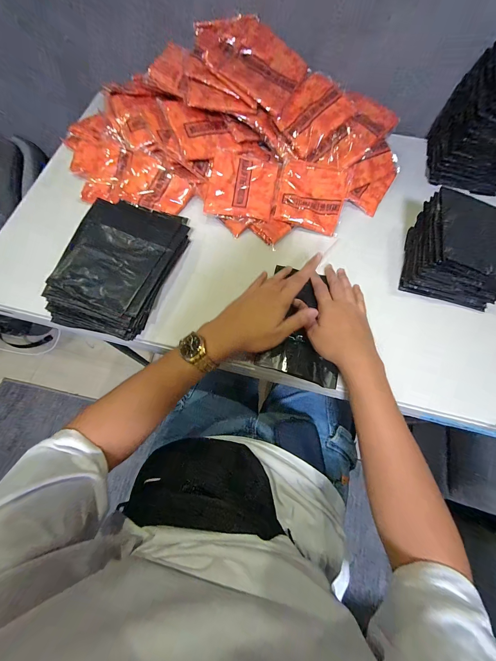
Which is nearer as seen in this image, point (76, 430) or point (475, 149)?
point (76, 430)

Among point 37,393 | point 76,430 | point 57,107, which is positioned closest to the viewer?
point 76,430

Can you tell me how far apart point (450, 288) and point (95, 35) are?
117.3 cm

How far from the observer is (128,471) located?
471 mm

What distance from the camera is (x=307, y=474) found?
0.441 metres

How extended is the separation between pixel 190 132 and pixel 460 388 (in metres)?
0.680

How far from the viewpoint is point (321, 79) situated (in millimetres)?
496

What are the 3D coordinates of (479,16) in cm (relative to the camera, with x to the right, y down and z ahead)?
(38.3, -51.9, 43.4)

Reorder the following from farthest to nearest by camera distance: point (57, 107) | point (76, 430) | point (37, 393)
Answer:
point (37, 393) → point (57, 107) → point (76, 430)

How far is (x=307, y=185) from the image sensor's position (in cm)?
49.8

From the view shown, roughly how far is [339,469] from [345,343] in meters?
0.277

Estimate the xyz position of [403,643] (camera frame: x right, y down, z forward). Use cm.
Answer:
(14.0, 28.2, 23.7)

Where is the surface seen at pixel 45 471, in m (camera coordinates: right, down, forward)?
(-0.233, 0.163, 0.304)

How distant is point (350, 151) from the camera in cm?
48.8

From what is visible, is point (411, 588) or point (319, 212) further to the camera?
point (319, 212)

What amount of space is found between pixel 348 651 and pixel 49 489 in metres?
0.328

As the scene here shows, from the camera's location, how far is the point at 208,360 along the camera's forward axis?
351 mm

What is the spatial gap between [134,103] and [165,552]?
0.728 meters

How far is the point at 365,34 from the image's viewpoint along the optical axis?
48.7cm

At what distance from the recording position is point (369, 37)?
48.8cm

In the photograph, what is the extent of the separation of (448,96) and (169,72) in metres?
0.541

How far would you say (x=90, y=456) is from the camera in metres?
0.309

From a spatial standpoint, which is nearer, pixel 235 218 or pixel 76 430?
pixel 76 430
